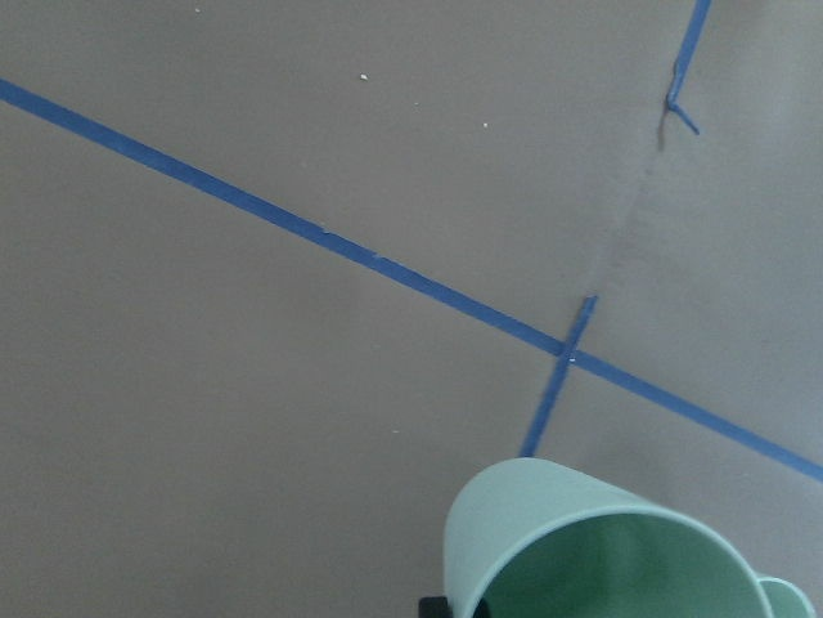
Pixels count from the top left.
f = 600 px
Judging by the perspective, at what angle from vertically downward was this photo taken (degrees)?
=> 16
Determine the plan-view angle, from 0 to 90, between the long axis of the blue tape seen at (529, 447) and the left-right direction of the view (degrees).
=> 66
